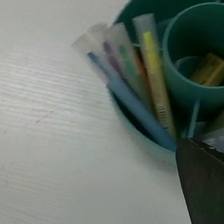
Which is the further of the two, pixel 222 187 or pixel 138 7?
pixel 138 7

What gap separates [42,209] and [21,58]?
0.156 meters

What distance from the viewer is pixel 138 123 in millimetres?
289

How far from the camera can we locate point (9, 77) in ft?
1.259

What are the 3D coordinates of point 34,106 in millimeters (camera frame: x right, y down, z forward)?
(-79, -5, 374)

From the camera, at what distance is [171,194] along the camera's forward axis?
34.4 cm

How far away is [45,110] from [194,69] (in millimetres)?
147

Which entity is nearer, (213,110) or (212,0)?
(213,110)

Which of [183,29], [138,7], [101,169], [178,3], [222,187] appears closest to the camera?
[222,187]

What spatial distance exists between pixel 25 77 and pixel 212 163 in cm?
29.5

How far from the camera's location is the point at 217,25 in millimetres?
283

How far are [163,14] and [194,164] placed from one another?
23.6 centimetres

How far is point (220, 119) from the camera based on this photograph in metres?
0.290

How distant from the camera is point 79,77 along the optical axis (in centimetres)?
37.8

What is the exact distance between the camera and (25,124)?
0.369m

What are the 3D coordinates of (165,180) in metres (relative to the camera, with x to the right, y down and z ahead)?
(0.047, 0.061, 0.347)

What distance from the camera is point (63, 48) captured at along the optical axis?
1.271 ft

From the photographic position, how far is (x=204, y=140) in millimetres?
286

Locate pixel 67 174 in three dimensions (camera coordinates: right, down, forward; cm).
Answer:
(-4.2, 5.8, 35.4)

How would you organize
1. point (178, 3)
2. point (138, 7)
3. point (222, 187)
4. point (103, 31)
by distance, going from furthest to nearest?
point (178, 3) → point (138, 7) → point (103, 31) → point (222, 187)

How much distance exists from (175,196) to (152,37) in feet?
0.492
